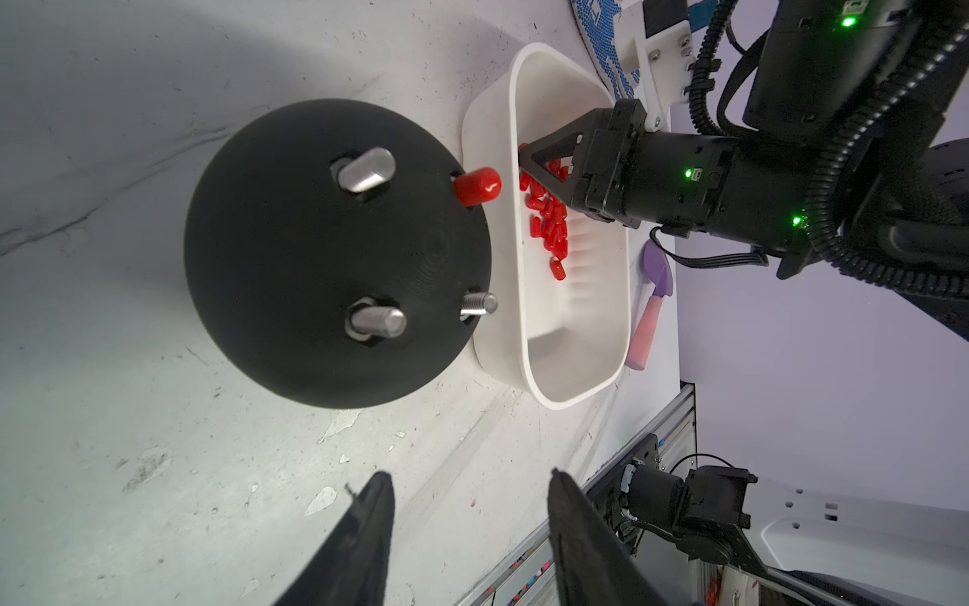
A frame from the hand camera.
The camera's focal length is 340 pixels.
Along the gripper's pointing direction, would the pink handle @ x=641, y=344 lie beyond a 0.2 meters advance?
Yes
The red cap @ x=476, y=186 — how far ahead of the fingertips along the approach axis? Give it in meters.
0.060 meters
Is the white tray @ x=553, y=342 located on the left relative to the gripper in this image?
No
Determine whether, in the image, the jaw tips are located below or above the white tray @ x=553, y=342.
Below
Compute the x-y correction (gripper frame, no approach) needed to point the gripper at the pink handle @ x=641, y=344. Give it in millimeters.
225 millimeters right, 173 millimeters down
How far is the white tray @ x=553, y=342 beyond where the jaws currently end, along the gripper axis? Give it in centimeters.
23.1 centimeters
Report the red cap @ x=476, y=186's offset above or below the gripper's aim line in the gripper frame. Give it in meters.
0.067 meters up
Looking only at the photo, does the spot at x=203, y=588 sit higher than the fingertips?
No
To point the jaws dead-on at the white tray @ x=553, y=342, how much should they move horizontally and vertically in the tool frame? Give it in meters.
0.079 meters right, 0.107 meters down
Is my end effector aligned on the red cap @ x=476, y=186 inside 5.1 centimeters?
No
